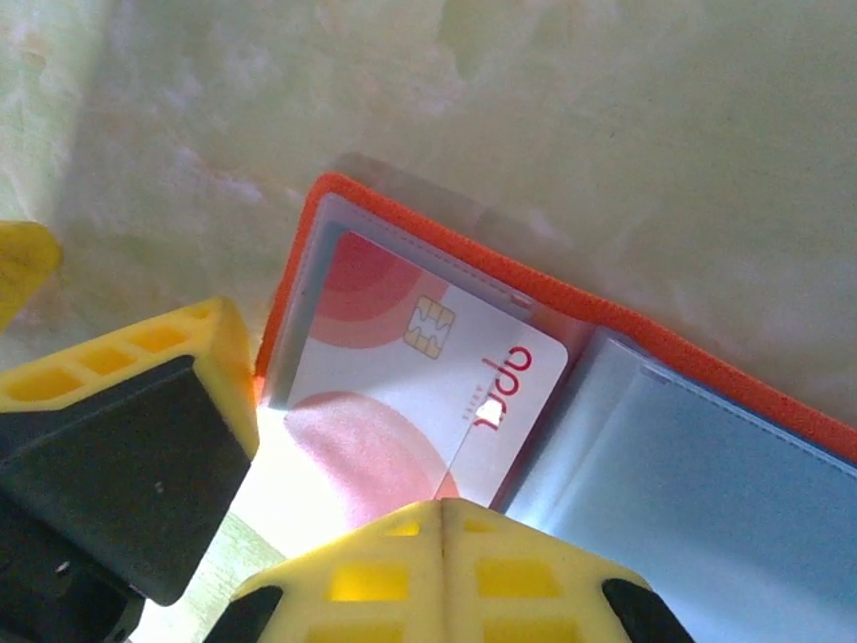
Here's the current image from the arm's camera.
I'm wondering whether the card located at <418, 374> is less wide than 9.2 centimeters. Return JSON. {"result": true}
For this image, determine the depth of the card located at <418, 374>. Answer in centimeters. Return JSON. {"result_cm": 12.1}
